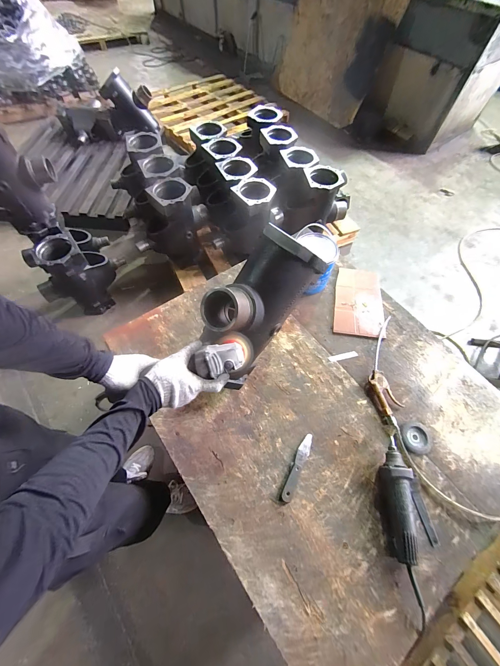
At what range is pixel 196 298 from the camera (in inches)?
39.95

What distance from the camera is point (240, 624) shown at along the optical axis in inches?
33.89

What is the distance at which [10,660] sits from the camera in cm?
85.3

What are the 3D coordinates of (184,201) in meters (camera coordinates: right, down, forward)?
(-0.308, -0.623, 1.255)

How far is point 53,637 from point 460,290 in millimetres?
2536

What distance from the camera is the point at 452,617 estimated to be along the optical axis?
0.966 metres

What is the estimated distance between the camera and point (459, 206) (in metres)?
2.089

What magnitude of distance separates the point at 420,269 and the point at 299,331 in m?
1.373

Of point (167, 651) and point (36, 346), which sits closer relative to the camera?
point (36, 346)

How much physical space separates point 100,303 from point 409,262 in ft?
6.558

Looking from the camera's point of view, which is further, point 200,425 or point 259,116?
point 259,116

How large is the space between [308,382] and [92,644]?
44.48 inches

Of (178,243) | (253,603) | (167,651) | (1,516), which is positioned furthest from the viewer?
(178,243)

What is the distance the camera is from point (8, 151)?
1085mm

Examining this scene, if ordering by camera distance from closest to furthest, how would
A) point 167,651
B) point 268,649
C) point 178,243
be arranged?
point 167,651 < point 268,649 < point 178,243

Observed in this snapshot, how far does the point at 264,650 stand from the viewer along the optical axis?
0.976 metres

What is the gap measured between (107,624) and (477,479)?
1.286 m

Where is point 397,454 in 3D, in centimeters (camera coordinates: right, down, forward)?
(40.0, 33.0, 72.1)

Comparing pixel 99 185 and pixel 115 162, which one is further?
pixel 115 162

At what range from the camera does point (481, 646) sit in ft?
3.188

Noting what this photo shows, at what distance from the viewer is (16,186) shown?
1.148m

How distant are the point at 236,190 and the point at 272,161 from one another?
1.467 ft

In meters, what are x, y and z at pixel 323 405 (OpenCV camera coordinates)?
(0.225, 0.224, 0.820)
